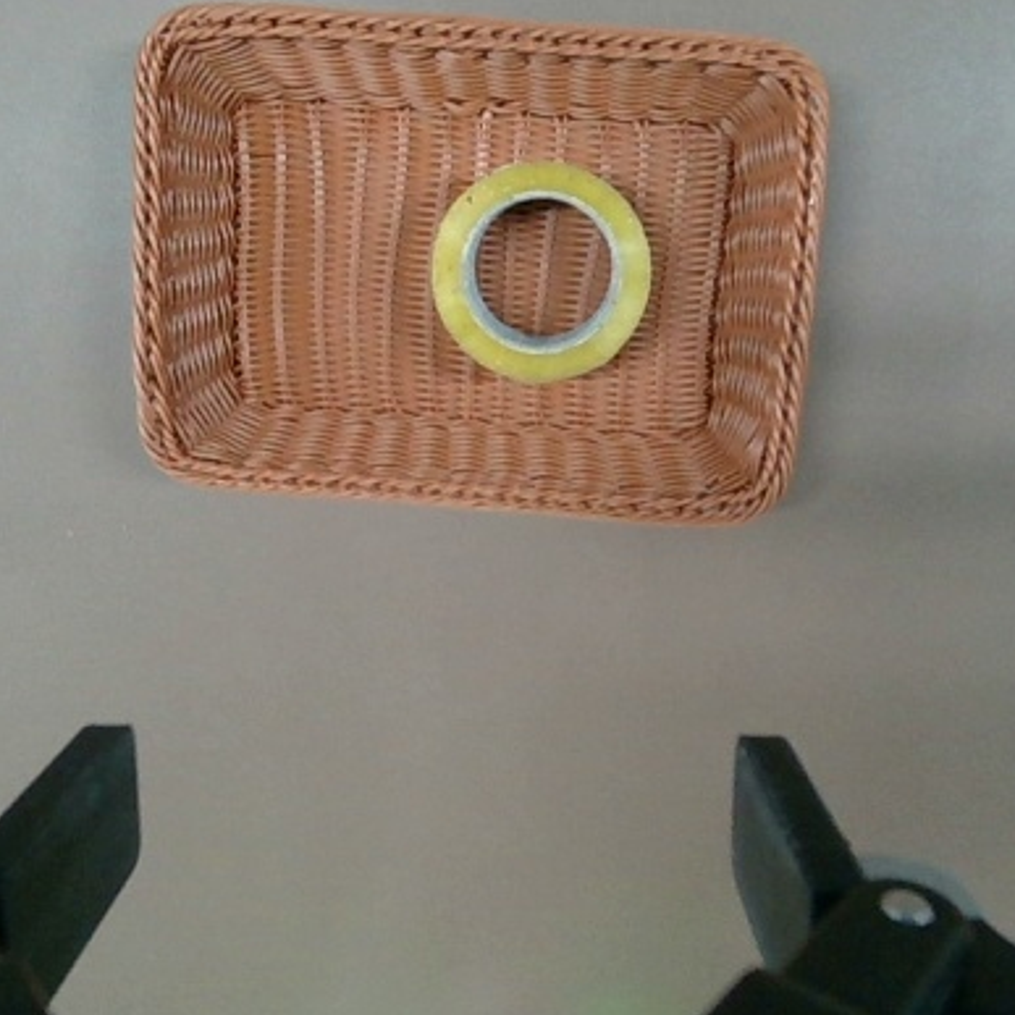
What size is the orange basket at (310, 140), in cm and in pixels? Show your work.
Actual size ≈ 34.5 cm
Edges: (136, 241), (812, 286)
Size in the image = √((812 − 136)² + (286 − 241)²) = 677 px
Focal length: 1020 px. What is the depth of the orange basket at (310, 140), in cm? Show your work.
Distance = focal length × actual size ÷ size in the image = 1020 × 34.5 ÷ 677 = 52.0 cm
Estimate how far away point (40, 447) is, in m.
0.601
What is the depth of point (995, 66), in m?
0.548
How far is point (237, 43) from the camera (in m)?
0.512
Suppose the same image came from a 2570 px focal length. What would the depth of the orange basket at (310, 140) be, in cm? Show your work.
Distance = focal length × actual size ÷ size in the image = 2570 × 34.5 ÷ 677 = 131.0 cm
